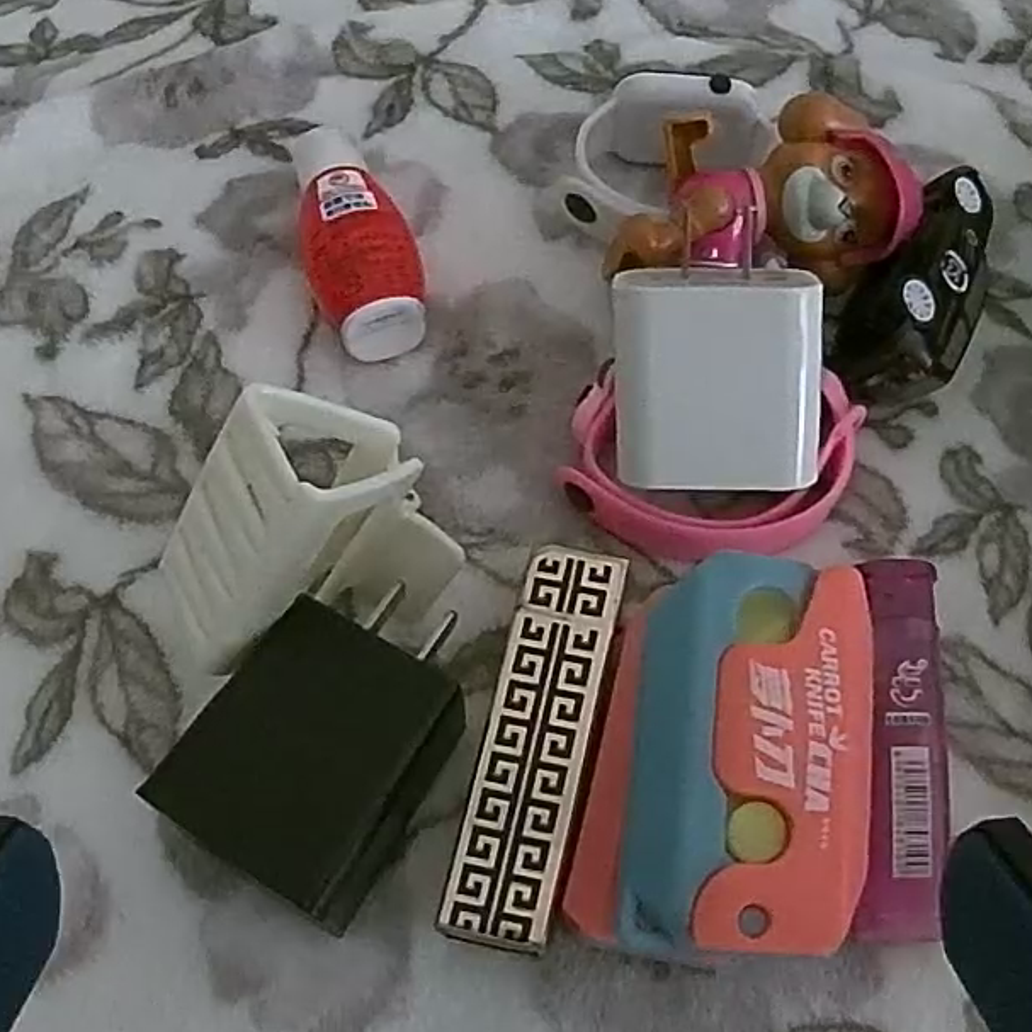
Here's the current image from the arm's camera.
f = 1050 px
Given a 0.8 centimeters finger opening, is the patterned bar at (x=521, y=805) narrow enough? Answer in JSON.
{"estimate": false}
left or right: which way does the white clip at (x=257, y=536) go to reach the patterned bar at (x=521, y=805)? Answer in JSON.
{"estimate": "right"}
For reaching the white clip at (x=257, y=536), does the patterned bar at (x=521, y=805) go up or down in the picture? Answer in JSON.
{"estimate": "up"}
